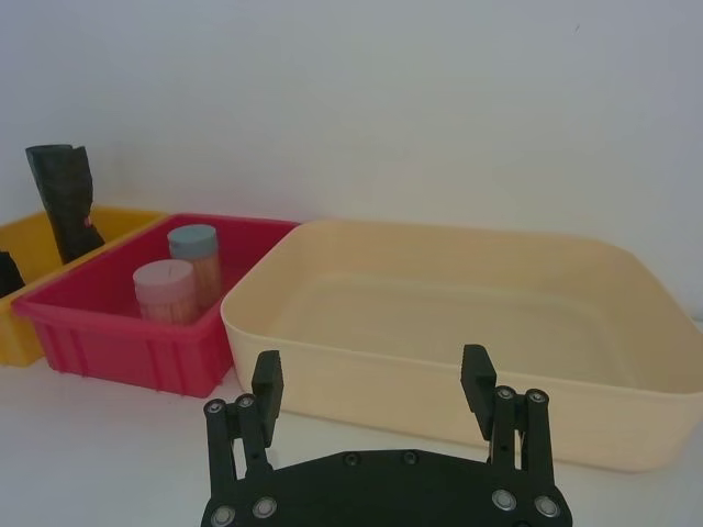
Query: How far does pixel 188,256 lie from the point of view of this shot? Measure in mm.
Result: The camera is 443 millimetres from pixel 188,256.
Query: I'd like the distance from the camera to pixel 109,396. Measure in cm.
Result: 35.6 centimetres or so.
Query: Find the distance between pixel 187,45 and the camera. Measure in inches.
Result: Depth: 18.9 inches.
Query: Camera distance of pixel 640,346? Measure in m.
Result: Its depth is about 0.375 metres.
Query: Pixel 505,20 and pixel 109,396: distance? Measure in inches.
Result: About 19.1 inches apart.
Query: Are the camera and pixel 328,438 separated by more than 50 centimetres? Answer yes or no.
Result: No.
